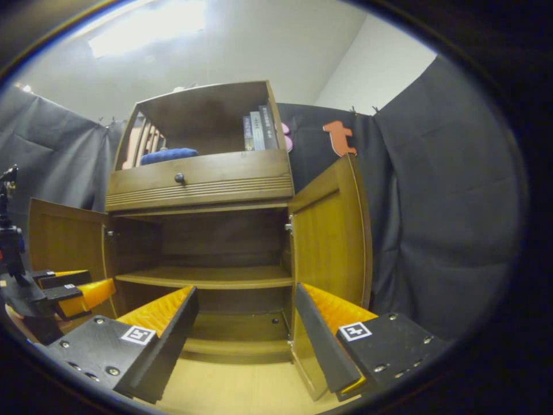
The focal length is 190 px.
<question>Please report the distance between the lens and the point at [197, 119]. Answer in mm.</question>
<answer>Approx. 763 mm.</answer>
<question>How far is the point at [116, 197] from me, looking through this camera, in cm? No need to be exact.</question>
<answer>Approx. 39 cm.</answer>
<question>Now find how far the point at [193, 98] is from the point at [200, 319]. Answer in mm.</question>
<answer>Approx. 1142 mm.</answer>
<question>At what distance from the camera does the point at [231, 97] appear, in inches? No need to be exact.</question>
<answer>Approx. 26 in.</answer>
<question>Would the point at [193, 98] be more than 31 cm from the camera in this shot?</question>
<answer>Yes.</answer>
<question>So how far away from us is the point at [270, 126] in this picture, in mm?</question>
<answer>Approx. 606 mm.</answer>
